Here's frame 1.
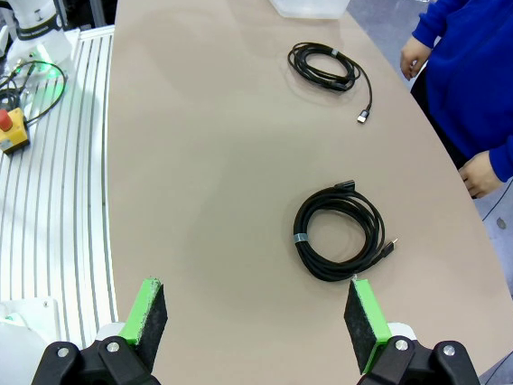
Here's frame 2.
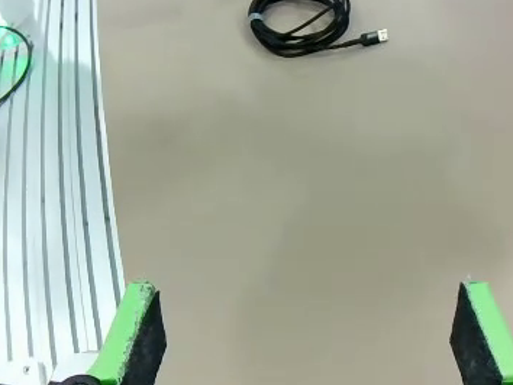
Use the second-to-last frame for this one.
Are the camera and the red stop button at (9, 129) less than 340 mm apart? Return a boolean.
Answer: False
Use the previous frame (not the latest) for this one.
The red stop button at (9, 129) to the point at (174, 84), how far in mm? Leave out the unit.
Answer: 407
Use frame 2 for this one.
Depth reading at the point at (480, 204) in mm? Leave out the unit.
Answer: 454
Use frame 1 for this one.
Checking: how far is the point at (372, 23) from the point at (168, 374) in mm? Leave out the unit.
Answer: 2995
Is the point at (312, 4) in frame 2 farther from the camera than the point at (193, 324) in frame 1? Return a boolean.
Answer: True
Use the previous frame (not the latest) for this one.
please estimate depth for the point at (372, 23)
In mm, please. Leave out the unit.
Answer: 2503
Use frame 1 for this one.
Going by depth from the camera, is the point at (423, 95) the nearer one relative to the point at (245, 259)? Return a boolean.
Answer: False
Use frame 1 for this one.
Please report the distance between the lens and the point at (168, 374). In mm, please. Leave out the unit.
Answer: 325
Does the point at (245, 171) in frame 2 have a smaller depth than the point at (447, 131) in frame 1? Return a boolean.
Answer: True
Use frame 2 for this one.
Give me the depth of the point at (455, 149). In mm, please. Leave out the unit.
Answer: 490
